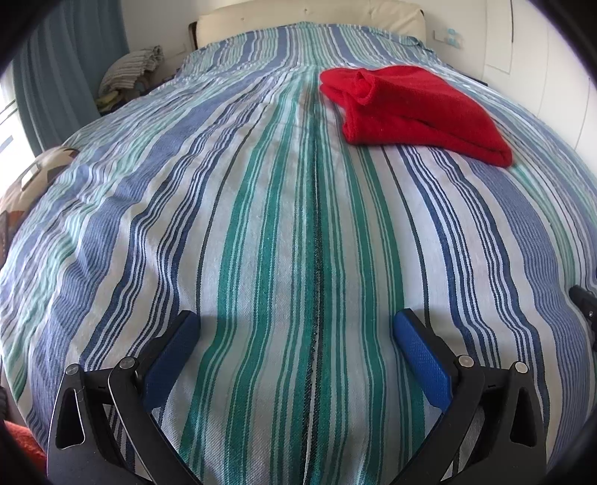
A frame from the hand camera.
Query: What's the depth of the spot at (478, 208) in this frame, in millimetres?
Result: roughly 110 mm
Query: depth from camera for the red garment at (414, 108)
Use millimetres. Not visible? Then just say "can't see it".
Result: roughly 146 mm
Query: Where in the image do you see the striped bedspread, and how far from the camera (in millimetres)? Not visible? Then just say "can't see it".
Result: (261, 223), 117 mm
